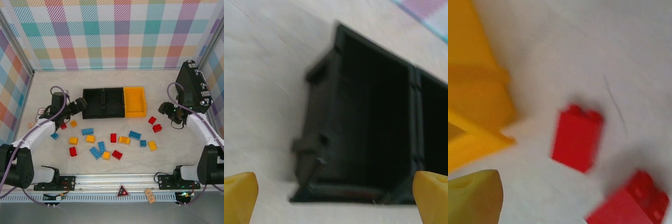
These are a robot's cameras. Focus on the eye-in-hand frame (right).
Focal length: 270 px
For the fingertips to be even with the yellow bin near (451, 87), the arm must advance 8.9 cm.
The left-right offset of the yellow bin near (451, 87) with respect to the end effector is 9.5 cm left.
